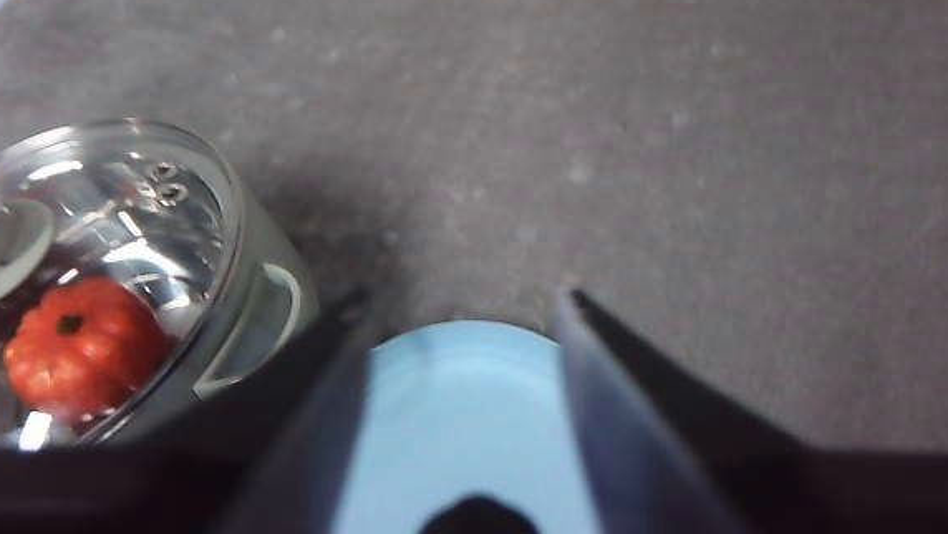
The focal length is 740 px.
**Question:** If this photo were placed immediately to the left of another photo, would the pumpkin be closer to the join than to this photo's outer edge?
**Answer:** No

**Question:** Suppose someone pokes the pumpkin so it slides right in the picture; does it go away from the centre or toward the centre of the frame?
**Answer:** Toward the centre

